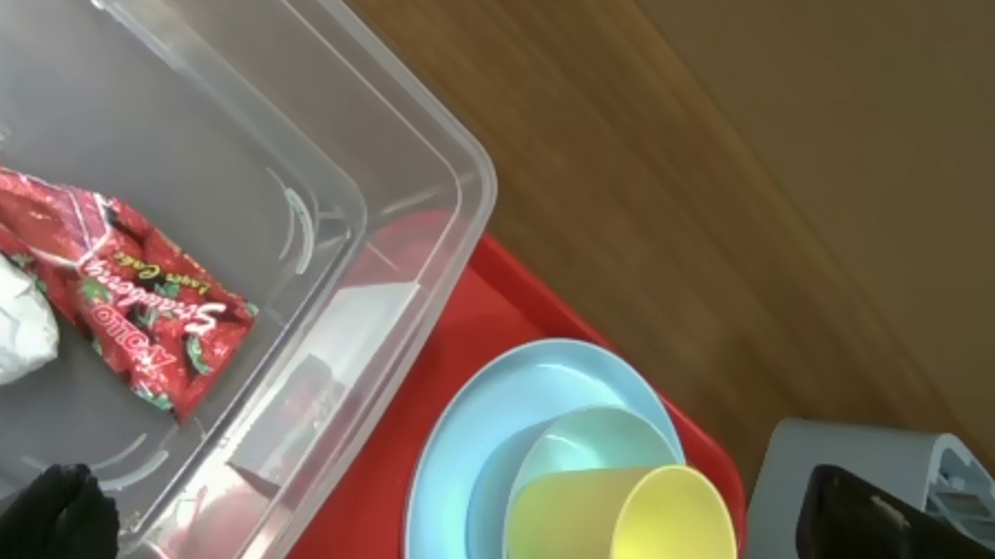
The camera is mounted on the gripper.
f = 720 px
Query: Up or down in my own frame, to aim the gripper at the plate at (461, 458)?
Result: down
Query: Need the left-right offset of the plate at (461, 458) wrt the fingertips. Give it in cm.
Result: 0.2cm right
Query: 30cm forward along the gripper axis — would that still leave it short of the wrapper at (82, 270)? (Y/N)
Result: N
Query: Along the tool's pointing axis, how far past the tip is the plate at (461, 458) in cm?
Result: 19.7cm
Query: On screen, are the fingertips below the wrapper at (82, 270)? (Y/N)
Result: Y
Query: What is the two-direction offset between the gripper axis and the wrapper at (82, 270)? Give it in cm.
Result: 13.7cm left, 5.0cm down
